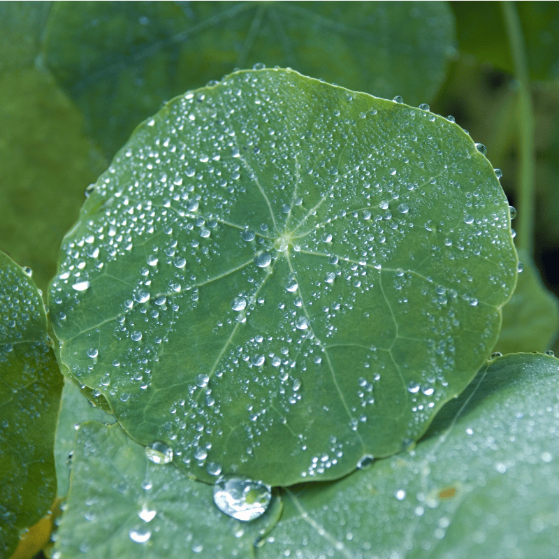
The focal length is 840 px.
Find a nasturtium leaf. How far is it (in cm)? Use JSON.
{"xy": [284, 275], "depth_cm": 11.2}
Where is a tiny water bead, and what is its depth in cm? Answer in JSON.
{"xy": [242, 497], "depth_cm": 10.7}
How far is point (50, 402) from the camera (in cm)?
11.4
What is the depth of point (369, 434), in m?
0.10
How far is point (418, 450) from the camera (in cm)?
10.5
